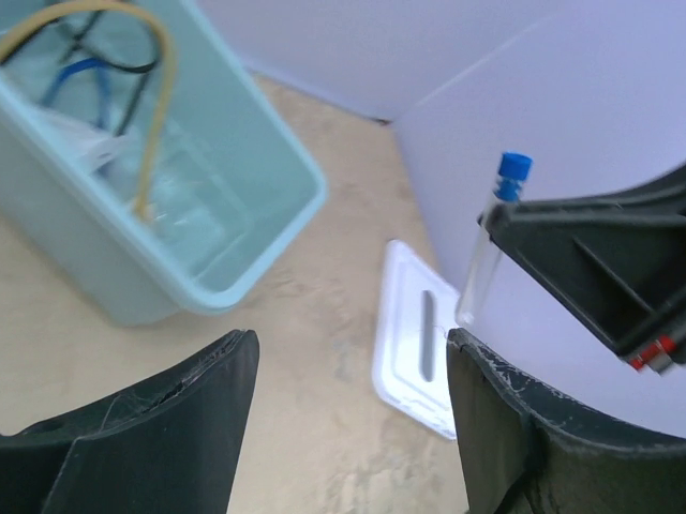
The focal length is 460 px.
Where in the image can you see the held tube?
[486, 258]

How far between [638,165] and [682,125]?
0.256ft

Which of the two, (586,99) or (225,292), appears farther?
(586,99)

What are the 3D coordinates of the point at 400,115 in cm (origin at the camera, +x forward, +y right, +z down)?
(97.4, 12.3, -30.2)

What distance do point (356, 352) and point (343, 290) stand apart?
9.0 cm

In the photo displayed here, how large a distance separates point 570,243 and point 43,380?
1.248ft

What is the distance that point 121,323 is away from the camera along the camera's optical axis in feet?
1.341

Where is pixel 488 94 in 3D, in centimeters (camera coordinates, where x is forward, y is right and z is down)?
(85.6, 27.6, -30.8)

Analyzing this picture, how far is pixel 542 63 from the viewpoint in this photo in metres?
0.789

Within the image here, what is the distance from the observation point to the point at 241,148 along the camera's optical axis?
47.7 cm

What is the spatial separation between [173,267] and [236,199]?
0.214m

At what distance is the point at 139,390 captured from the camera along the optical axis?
3.68 inches

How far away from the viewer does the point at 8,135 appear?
299mm

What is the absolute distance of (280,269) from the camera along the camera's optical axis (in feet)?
1.932

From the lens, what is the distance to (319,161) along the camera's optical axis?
0.743 meters

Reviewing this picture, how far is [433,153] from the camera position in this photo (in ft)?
3.058

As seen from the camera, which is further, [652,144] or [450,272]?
[450,272]

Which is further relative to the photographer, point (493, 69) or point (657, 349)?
point (493, 69)
